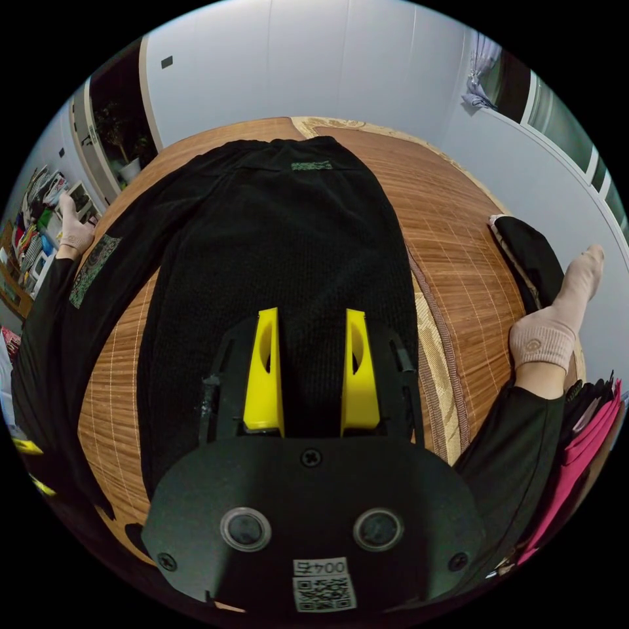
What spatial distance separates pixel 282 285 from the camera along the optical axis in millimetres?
158
